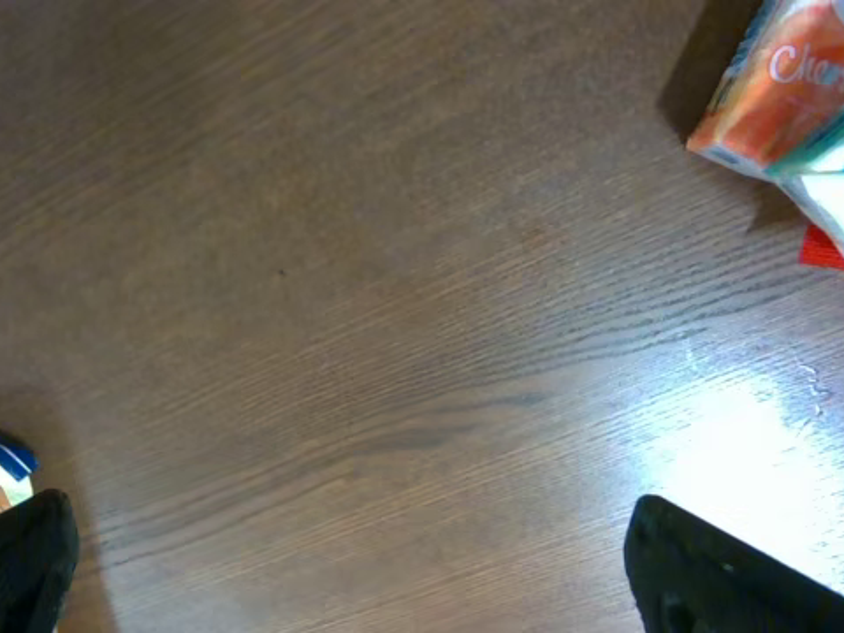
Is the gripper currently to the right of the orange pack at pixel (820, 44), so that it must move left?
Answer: nope
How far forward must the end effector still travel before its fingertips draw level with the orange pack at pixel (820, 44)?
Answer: roughly 15.2 centimeters
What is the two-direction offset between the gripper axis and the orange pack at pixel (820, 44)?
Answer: right by 16.7 centimeters, then up by 7.5 centimeters
